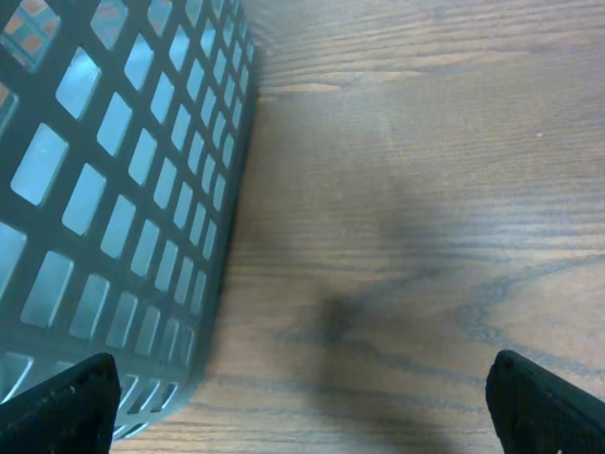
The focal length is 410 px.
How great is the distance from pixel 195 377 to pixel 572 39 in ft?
1.283

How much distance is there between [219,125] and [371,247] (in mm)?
137

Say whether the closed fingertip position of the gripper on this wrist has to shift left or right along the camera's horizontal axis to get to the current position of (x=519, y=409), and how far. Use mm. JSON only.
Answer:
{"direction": "right", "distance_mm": 51}

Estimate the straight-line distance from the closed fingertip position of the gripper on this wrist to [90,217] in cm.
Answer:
10.8

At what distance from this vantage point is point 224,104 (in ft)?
0.957

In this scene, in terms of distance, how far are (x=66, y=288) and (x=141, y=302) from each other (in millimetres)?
51

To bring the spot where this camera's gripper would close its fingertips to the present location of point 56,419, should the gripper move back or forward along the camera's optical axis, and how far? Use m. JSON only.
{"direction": "back", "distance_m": 0.022}

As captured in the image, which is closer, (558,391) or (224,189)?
(558,391)

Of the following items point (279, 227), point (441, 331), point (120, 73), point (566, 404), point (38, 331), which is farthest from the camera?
point (279, 227)

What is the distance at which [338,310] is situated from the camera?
28.0cm

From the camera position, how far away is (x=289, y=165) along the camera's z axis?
1.127 feet

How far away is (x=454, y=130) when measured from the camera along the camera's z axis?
1.052 ft

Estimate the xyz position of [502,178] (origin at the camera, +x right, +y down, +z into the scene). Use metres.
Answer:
(0.144, -0.035, 0.294)

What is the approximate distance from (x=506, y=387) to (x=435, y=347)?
0.164 metres

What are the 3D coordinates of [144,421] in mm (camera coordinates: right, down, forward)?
(-89, 110, 230)

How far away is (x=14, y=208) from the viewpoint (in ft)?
0.407

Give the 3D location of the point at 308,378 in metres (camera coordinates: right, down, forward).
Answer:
(0.004, 0.098, 0.265)

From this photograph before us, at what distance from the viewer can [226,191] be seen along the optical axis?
0.986 feet

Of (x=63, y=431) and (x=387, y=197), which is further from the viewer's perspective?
(x=387, y=197)

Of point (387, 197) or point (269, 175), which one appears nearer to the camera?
point (387, 197)

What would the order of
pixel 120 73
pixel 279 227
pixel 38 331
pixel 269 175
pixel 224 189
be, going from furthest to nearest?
pixel 269 175, pixel 279 227, pixel 224 189, pixel 120 73, pixel 38 331

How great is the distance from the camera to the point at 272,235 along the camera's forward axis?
0.318m

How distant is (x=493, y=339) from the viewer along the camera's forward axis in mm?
249

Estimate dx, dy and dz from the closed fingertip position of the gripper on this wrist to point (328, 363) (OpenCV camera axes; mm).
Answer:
(17, 55, 171)

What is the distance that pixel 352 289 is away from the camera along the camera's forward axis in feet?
0.933

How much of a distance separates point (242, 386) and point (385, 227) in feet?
0.485

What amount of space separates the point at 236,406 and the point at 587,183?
0.281 metres
